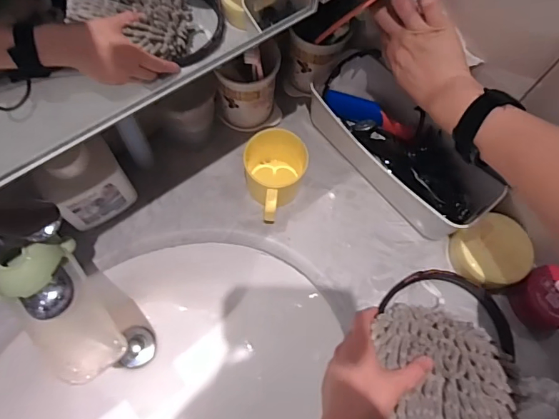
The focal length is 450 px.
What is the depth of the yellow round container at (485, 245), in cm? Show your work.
Endpoints: (447, 250), (534, 250)
Actual size ≈ 10.7 cm
Apparent size = 534 - 447 = 87 px
Depth = focal length · actual size / apparent size = 450 · 10.7 / 87 = 55.3 cm
